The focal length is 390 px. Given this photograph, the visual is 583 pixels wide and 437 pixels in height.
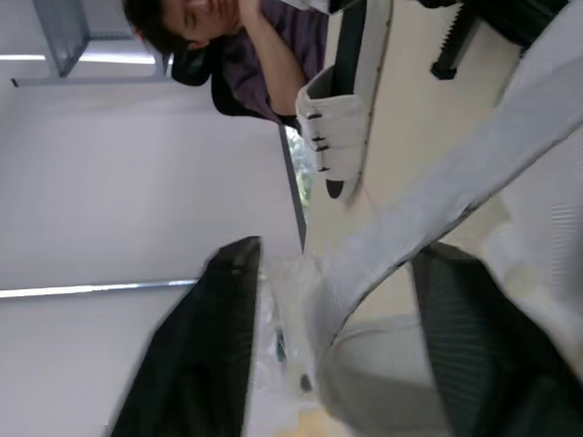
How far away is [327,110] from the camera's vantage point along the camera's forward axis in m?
0.43

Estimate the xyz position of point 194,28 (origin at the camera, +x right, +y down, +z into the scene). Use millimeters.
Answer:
(-245, -483, 990)

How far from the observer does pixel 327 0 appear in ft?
0.60

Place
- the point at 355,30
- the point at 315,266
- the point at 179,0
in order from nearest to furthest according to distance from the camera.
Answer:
1. the point at 355,30
2. the point at 315,266
3. the point at 179,0

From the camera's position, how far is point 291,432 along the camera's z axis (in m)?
0.51

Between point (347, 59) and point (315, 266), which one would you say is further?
point (315, 266)

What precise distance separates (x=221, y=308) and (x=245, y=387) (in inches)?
0.69

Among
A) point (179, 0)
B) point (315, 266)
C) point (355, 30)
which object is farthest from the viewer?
point (179, 0)

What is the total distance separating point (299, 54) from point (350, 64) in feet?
1.89

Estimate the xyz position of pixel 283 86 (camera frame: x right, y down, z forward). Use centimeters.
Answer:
(-2.0, -32.4, 96.1)

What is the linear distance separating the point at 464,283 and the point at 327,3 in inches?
6.43

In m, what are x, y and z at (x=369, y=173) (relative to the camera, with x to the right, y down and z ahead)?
(0.090, -0.051, 0.450)

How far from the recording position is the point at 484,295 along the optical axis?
2.60 inches

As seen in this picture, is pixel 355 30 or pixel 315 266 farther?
pixel 315 266

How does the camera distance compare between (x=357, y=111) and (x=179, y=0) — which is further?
(x=179, y=0)

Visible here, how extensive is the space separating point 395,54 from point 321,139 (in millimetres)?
121

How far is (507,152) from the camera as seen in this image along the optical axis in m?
0.07

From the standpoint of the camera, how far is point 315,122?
17.35 inches

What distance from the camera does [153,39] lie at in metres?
0.99

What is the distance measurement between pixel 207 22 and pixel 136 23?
172mm

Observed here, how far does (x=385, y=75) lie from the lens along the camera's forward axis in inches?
15.60

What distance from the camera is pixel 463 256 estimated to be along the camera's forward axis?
0.244ft

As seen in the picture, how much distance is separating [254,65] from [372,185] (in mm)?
708
